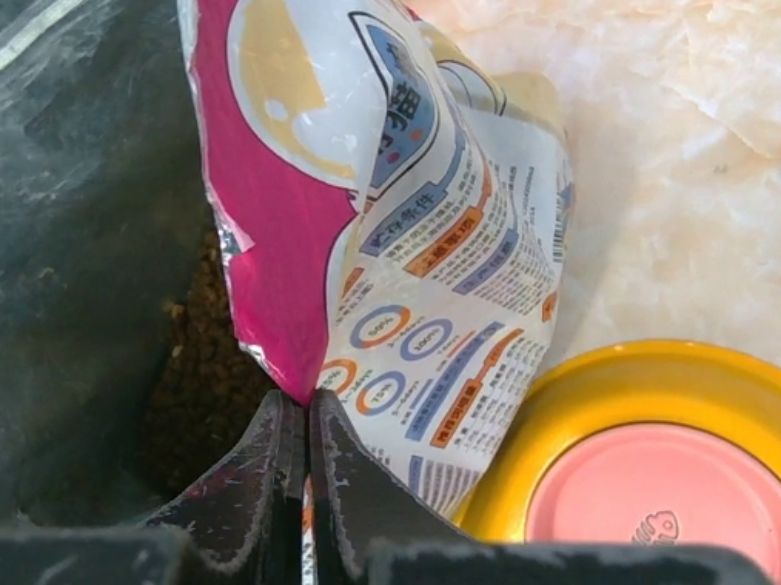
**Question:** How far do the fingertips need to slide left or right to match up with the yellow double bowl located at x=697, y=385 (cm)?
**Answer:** I'd say 19.4 cm to the right.

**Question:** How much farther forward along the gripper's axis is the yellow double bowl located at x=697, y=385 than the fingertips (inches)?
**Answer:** 4.2 in along the approach axis.

